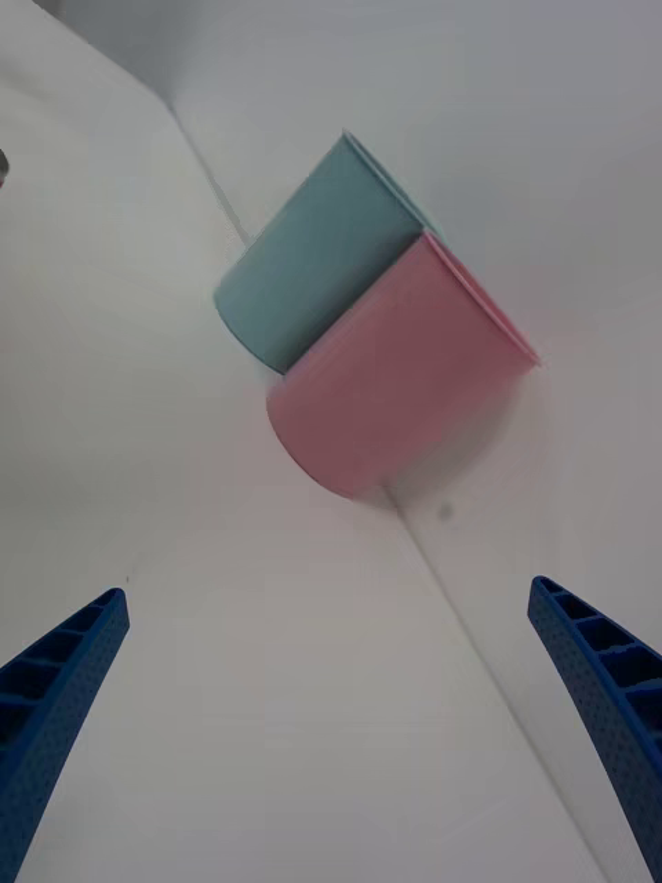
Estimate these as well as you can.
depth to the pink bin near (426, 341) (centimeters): 45.0
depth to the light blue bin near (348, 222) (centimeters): 52.0
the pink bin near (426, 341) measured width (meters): 0.148
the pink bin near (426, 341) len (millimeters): 266
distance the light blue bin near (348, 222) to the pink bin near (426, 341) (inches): 6.2
